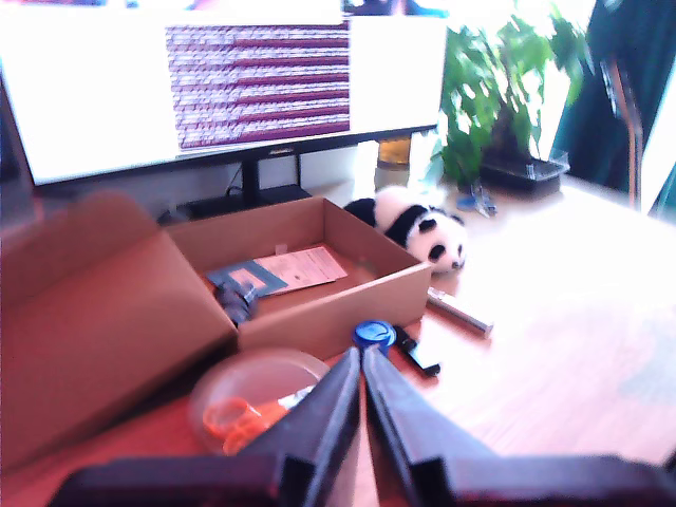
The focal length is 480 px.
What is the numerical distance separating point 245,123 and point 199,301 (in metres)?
0.32

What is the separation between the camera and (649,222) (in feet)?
2.52

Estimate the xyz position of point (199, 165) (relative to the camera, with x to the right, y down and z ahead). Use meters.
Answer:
(-0.186, -0.121, 0.589)

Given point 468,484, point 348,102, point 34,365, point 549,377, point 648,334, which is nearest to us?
point 468,484

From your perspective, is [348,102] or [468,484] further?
[348,102]

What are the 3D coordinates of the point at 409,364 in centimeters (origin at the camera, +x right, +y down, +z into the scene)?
(5.5, 9.4, 44.1)

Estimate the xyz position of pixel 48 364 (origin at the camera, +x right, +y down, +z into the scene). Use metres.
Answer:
(-0.193, 0.065, 0.307)

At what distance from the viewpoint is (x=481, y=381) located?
43.0 centimetres

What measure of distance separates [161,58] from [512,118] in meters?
0.61

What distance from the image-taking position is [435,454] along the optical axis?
0.257 feet

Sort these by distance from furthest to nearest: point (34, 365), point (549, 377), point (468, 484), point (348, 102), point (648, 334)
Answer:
point (348, 102) → point (648, 334) → point (549, 377) → point (34, 365) → point (468, 484)

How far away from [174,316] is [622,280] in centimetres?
53.5

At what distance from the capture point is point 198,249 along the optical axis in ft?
1.76

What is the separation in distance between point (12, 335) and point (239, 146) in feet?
1.14

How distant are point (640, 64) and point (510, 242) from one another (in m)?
1.59

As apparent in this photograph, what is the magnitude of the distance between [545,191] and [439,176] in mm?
186

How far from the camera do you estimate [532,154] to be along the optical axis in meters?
0.89

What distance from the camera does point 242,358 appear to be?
1.205ft

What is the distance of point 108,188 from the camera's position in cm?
63.9

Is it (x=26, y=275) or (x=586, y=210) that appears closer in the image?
(x=26, y=275)

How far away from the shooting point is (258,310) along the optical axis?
499mm

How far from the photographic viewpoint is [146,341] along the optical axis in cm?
33.5

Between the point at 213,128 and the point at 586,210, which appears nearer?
the point at 213,128
